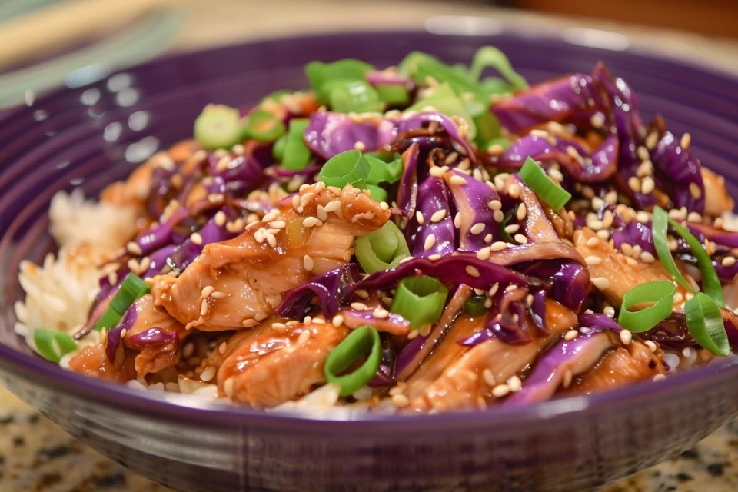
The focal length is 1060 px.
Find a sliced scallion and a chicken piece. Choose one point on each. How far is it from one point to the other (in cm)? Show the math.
Sliced scallion: pixel (350, 357), depth ≈ 23.6 cm
Chicken piece: pixel (269, 259), depth ≈ 24.4 cm
Difference in the image plane ≈ 2.9 cm
Depth difference = 24.4 − 23.6 = 0.8 cm
Straight-line distance = √(difference in the image plane² + depth difference²) = √(2.9² + 0.8²) = 3.0 cm
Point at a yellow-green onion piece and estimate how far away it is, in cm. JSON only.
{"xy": [703, 264], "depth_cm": 26.3}
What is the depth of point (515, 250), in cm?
24.4
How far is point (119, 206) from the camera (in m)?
0.33
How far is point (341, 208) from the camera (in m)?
0.24
